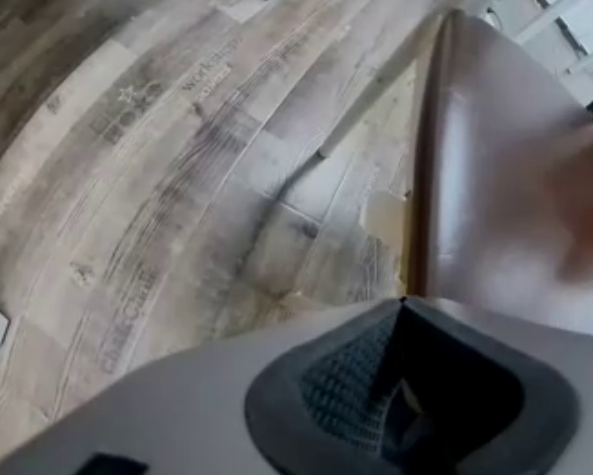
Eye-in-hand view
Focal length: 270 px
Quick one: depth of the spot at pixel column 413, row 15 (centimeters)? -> Roughly 71.2 centimeters.
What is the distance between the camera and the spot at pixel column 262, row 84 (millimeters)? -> It's 553 millimeters away.
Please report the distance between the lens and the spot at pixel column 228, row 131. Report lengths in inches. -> 20.7 inches, roughly.
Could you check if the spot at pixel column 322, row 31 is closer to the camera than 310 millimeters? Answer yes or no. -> No.
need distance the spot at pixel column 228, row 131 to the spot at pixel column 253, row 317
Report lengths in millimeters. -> Around 339 millimeters, point to point.
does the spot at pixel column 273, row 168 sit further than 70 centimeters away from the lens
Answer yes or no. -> No.
